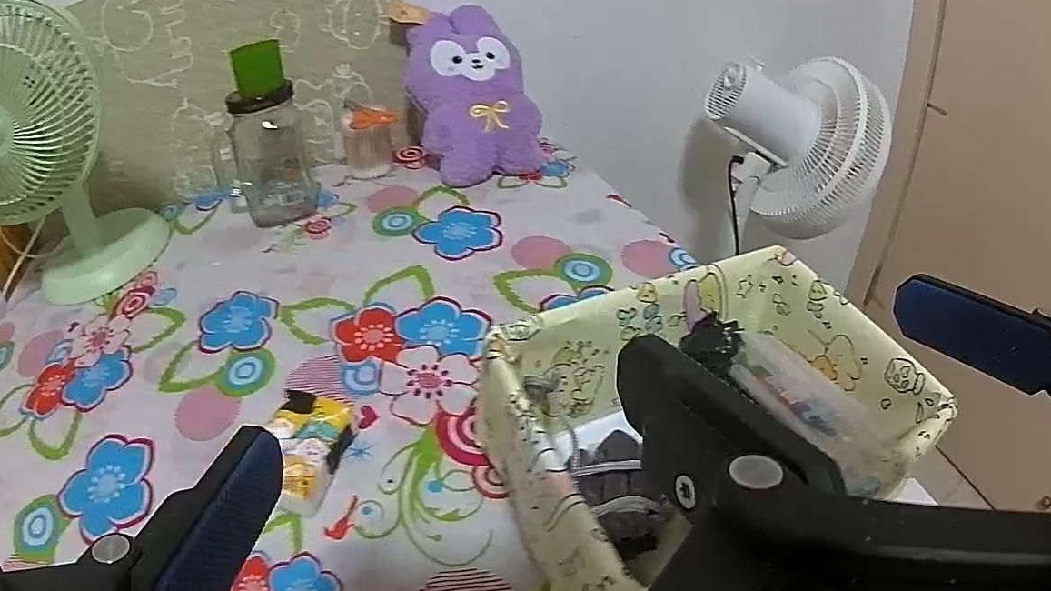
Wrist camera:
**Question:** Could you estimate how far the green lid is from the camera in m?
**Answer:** 0.470 m

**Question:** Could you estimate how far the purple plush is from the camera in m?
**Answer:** 0.576 m

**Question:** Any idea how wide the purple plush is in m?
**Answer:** 0.114 m

